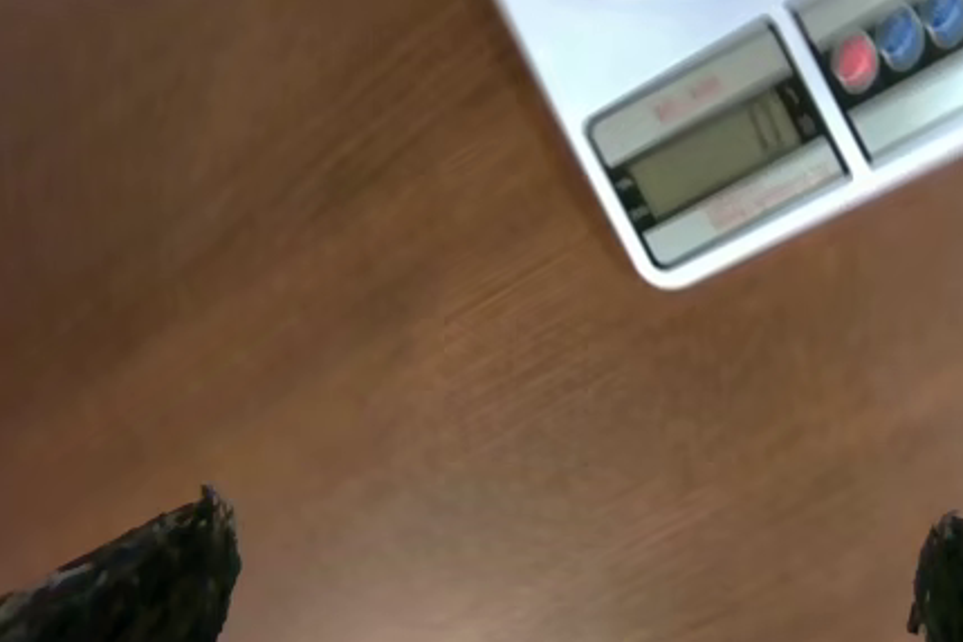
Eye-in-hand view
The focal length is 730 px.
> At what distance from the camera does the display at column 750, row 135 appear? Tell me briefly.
Around 23.1 centimetres.
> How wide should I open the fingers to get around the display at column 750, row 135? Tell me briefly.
About 2.0 centimetres, judging by the image.
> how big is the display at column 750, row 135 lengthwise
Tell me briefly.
Roughly 5.2 centimetres.
